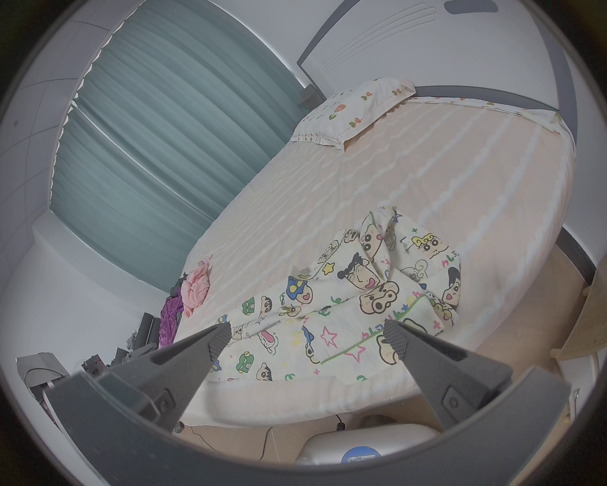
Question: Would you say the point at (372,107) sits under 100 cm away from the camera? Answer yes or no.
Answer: yes

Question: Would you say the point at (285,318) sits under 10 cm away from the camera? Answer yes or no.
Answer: no

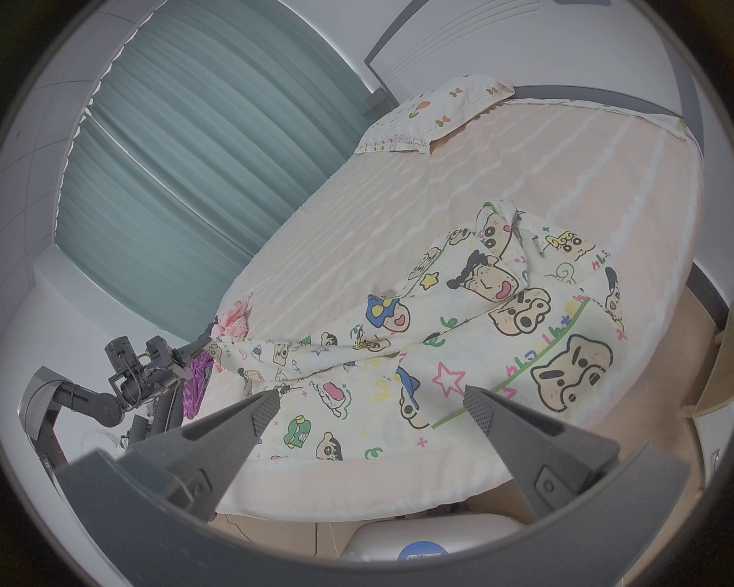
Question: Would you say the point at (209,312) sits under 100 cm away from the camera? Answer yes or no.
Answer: no

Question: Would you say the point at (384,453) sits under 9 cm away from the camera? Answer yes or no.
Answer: no

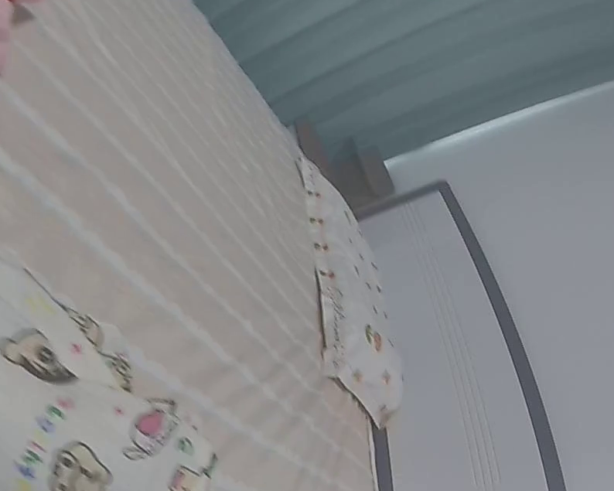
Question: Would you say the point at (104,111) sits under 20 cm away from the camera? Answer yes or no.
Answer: no

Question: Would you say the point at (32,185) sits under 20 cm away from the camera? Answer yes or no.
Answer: no

